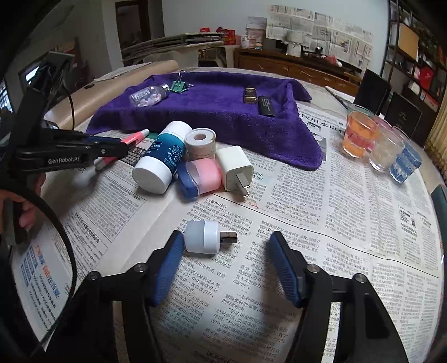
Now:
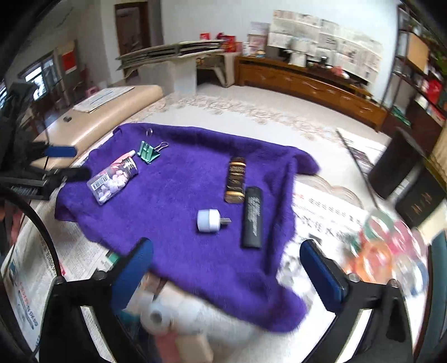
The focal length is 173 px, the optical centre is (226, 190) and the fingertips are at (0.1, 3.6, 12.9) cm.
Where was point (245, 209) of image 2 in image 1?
[259, 103]
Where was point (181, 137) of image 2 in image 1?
[204, 79]
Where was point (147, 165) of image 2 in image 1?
[179, 94]
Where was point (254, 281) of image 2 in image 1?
[274, 126]
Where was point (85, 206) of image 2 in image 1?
[128, 110]
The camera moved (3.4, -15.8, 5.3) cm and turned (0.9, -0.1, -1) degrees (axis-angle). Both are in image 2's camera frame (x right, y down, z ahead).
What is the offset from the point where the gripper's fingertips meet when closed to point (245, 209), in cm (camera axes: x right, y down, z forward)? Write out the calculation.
In image 1: (259, 103)
Lens distortion: too large to triangulate
Estimated depth ≈ 19.8 cm
Right of the camera = (x - centre x) × depth / focal length = (245 - 226) × 19.8 / 173 = 2.2 cm
Down from the camera = (y - centre y) × depth / focal length = (209 - 190) × 19.8 / 173 = 2.2 cm
Offset = (right, down, depth) - fingertips = (2.2, 2.2, 19.8) - (0.1, 3.6, 12.9) = (2.1, -1.4, 6.9) cm
Between the fingers? no
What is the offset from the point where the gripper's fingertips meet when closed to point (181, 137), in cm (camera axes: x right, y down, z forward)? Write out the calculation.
In image 1: (204, 79)
Lens distortion: too large to triangulate
Estimated depth ≈ 28.0 cm
Right of the camera ≈ -7.8 cm
Down from the camera ≈ -9.1 cm
Offset = (right, down, depth) - fingertips = (-7.8, -9.1, 28.0) - (0.1, 3.6, 12.9) = (-7.9, -12.7, 15.1) cm
Between the fingers? no
